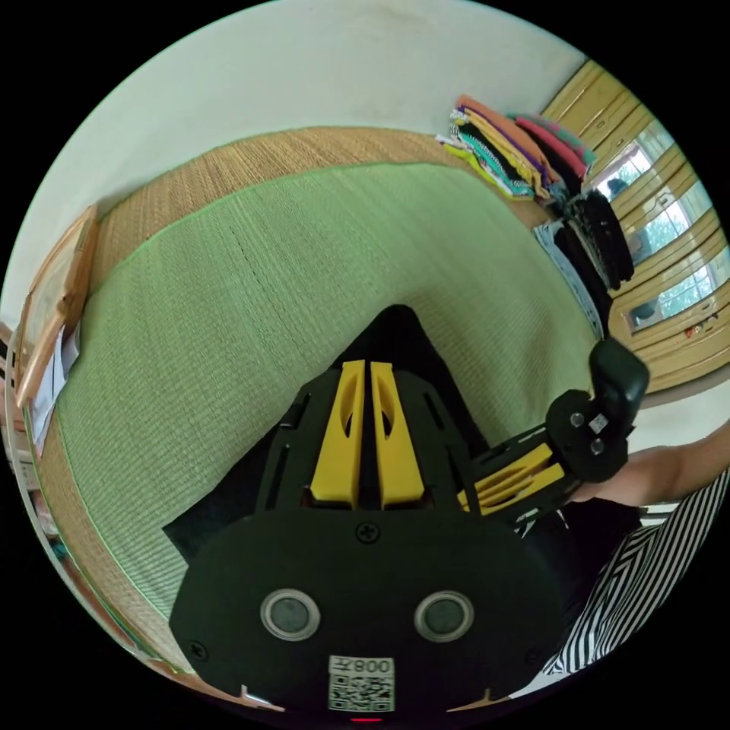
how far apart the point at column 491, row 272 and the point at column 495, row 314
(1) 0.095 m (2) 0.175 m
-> 1
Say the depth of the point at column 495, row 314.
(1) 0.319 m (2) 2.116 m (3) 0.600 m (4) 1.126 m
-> 1
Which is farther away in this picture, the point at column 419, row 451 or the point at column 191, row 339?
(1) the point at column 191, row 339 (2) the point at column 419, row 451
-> 1
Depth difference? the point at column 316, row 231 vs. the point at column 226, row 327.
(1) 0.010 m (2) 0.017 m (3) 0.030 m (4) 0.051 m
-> 4
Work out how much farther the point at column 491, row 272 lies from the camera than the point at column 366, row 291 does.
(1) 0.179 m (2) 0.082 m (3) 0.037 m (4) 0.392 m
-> 2
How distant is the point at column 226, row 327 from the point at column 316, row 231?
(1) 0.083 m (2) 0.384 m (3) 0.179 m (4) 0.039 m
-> 3
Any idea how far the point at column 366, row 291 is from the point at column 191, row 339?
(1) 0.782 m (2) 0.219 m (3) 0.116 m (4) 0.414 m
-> 2
